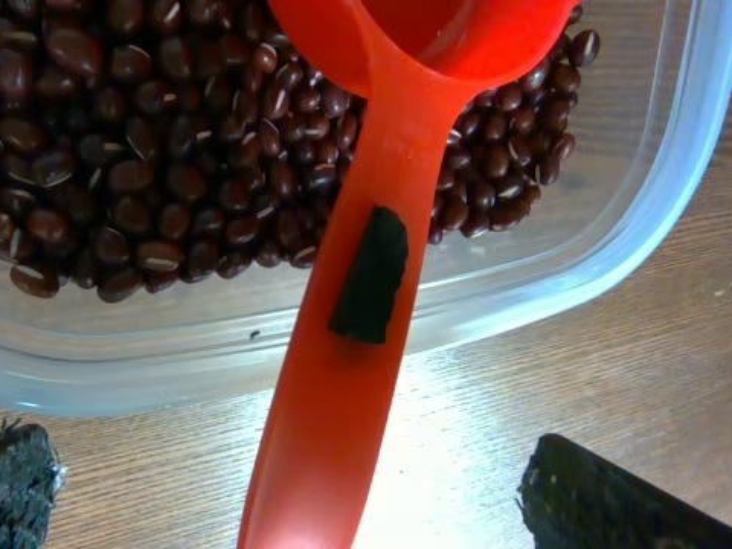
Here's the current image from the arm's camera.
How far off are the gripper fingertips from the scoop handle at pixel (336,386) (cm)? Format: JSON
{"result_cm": 3.3}
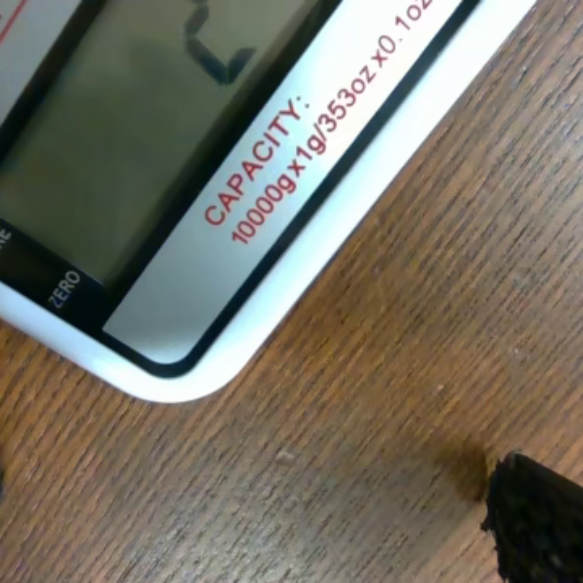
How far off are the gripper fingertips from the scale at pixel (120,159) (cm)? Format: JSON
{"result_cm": 6.0}
